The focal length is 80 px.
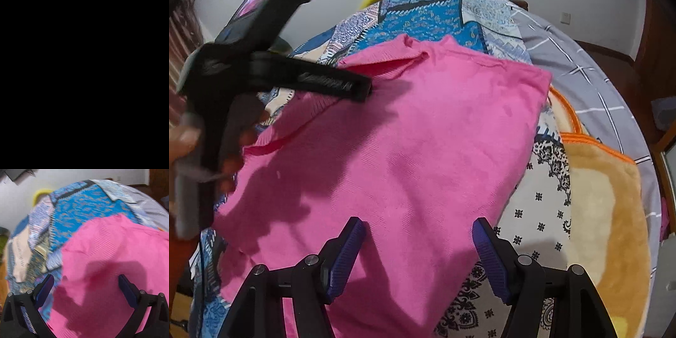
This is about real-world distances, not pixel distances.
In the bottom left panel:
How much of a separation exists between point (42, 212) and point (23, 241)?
0.167m

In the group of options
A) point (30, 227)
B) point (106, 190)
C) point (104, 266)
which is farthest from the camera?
point (30, 227)

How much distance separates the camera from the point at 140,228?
137 mm

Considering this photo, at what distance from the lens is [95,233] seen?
0.499ft

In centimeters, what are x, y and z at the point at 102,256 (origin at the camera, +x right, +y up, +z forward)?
(3.1, -0.5, 13.1)

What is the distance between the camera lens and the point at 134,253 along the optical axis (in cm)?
12.7

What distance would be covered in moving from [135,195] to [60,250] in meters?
0.369

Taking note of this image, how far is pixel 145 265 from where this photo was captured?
11.3cm

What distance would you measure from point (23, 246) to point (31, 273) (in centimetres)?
18.0

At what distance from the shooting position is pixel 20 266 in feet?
0.989

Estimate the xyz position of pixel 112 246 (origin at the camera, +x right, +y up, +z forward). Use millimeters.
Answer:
(48, 11, 133)

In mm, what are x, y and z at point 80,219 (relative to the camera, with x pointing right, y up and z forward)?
(-11, 94, 207)

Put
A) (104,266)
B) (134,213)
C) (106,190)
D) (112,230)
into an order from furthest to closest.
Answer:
(106,190) > (134,213) > (112,230) > (104,266)

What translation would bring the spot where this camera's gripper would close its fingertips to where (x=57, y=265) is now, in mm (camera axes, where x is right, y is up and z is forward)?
(-57, 9, 27)

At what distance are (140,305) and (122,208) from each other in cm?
23.6

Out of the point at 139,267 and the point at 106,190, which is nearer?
the point at 139,267

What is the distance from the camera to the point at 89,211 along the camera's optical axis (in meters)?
0.222

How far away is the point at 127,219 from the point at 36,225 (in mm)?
347

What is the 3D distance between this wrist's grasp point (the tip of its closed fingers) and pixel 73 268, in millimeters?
24

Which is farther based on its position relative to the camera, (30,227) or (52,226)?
(30,227)

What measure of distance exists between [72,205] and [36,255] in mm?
224

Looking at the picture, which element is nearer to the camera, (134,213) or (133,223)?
(133,223)

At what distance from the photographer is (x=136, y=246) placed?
131 millimetres

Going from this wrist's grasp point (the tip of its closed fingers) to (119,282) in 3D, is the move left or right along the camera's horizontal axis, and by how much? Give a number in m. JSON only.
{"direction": "right", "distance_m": 0.048}

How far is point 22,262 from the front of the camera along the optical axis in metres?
0.308

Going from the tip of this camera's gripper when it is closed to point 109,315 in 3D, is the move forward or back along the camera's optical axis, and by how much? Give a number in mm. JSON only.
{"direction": "back", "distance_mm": 46}

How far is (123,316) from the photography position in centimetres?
8.0
